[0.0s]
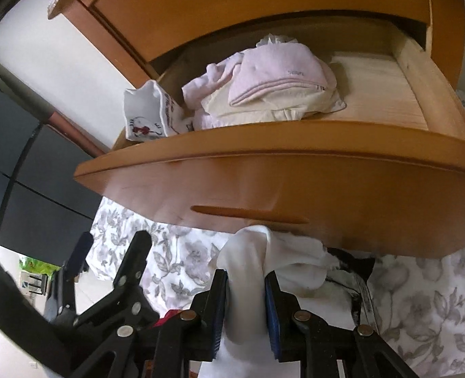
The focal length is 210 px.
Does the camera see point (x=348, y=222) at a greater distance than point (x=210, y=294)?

yes

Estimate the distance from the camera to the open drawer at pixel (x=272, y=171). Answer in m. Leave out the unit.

0.091

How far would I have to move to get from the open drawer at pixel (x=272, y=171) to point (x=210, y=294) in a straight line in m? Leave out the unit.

0.062

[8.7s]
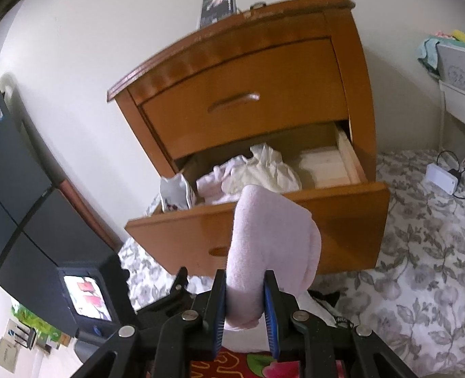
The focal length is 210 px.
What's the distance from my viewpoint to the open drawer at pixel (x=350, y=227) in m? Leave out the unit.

0.202

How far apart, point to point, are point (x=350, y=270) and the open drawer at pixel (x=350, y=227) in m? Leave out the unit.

0.094

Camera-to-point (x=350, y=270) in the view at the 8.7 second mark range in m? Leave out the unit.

0.248

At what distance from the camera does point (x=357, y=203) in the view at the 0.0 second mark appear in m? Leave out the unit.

0.091

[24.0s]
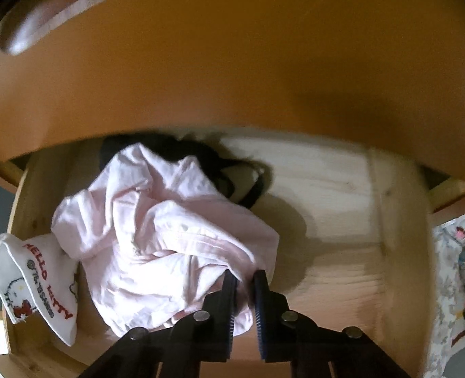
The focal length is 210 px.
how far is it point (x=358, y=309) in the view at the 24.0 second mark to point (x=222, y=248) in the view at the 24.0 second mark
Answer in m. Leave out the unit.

0.150

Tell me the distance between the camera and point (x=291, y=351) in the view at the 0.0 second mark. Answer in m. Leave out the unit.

0.053

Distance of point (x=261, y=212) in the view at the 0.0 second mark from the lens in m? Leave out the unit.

0.141

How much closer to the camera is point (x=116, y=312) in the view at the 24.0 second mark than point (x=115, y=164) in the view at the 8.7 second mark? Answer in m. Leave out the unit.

0.951

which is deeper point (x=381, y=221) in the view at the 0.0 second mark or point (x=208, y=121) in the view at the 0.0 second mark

point (x=208, y=121) in the view at the 0.0 second mark

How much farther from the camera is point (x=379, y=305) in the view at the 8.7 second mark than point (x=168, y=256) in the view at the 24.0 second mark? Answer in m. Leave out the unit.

0.138

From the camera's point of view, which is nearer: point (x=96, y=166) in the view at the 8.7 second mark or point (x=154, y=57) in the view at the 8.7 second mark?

point (x=154, y=57) in the view at the 8.7 second mark

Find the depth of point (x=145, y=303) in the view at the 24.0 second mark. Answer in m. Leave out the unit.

0.125

